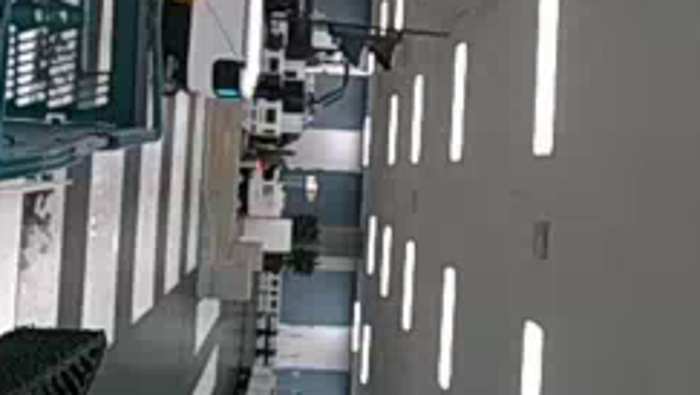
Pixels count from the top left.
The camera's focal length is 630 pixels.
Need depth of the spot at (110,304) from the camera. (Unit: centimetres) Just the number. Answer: 352.9
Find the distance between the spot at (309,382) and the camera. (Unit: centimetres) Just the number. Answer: 1356.1
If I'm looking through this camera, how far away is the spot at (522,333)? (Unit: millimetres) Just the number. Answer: 4607
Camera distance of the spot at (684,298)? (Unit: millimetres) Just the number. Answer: 2729
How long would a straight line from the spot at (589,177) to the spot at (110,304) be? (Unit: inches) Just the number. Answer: 111.7
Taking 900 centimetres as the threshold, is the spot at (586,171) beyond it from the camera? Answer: No.
